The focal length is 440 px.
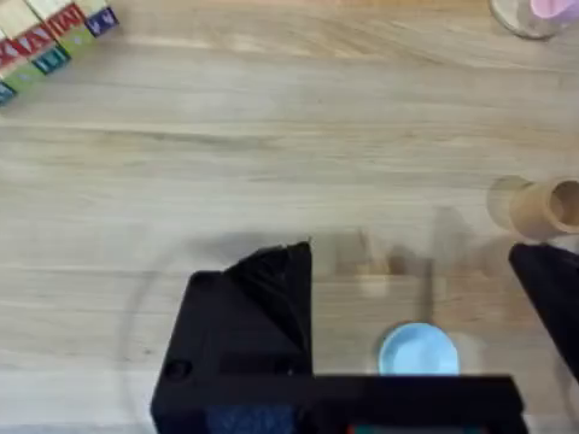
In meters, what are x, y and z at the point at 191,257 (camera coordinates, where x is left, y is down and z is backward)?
(0.096, 0.040, -0.438)

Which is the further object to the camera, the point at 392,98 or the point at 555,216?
the point at 392,98

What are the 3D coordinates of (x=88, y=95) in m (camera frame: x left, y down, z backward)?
(0.201, -0.121, -0.453)

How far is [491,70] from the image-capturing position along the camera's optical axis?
477 mm

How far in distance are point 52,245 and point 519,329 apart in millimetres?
473

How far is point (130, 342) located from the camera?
42.6 centimetres

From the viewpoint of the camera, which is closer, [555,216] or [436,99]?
[555,216]

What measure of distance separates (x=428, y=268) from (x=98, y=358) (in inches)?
13.17

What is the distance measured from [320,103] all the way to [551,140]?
25.9cm

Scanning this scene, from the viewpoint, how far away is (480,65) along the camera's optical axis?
1.565 ft

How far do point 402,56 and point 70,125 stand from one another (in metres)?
0.35

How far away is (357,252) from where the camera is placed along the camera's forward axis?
0.45 meters

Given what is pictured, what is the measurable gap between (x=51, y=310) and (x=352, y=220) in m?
0.30

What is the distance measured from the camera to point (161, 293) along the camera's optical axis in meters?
0.43

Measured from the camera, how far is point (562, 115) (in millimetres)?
474

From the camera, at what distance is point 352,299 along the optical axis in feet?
1.44

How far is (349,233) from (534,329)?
219mm

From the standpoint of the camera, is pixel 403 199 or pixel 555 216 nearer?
pixel 555 216

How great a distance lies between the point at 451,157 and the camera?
0.46m

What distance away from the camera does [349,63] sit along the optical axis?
470 millimetres

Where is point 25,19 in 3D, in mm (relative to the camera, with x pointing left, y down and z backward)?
(225, -169, -390)
